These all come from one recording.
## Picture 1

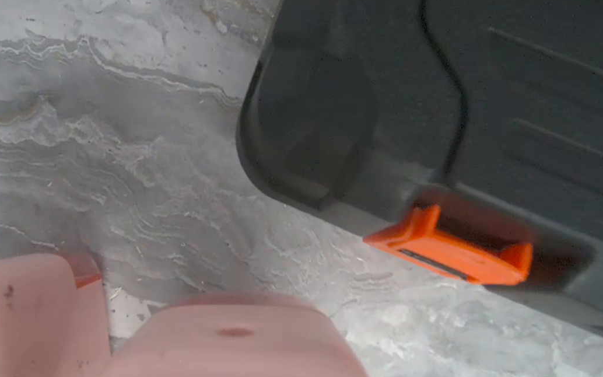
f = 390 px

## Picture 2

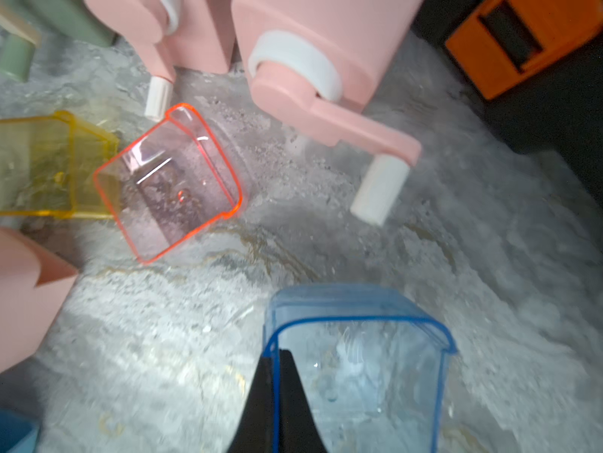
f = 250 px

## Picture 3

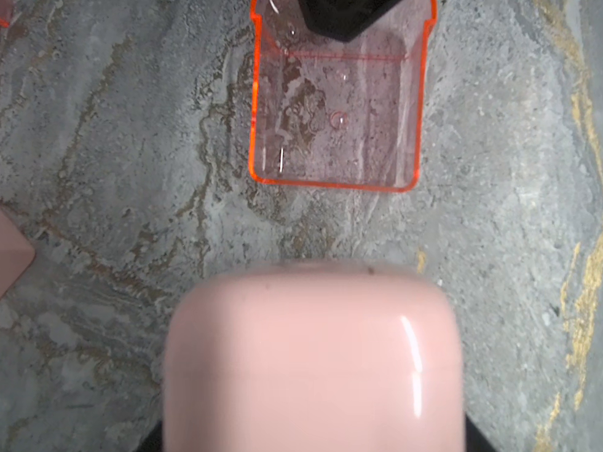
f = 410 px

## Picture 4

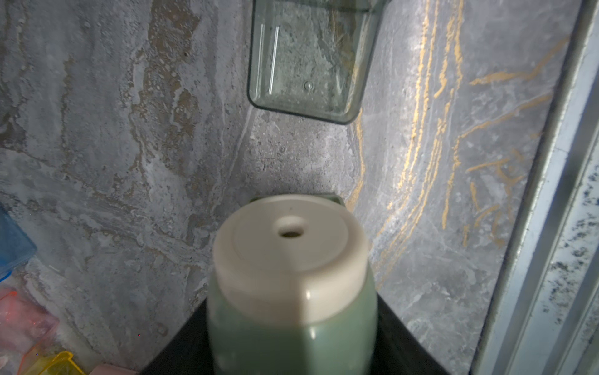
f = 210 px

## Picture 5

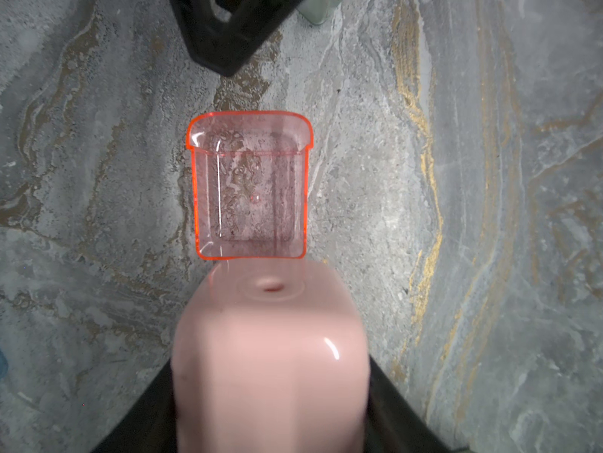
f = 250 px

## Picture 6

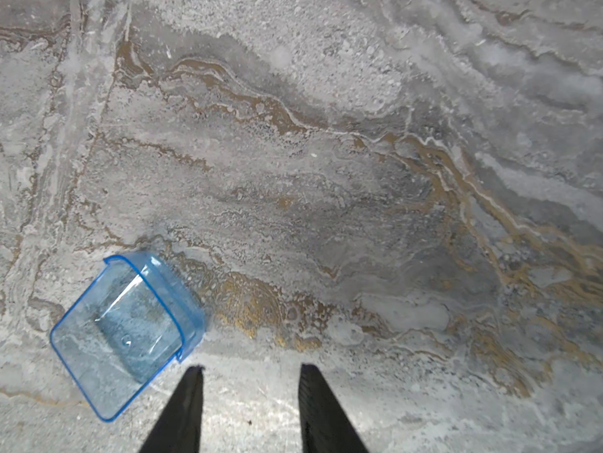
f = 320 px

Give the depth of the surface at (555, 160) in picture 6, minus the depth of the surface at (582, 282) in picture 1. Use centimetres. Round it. 5 cm
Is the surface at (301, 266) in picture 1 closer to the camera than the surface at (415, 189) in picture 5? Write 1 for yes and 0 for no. 0
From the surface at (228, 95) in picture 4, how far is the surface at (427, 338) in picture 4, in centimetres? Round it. 21 cm
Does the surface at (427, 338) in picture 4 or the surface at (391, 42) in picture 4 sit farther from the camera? the surface at (427, 338) in picture 4
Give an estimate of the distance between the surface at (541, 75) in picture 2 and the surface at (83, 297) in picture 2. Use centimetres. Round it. 25 cm
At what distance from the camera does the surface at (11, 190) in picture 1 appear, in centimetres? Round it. 16 cm
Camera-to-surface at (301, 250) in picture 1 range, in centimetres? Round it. 17 cm
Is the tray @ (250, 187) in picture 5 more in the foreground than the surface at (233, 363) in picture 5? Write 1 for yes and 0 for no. 0
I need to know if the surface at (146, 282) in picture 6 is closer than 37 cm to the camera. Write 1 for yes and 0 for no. 1
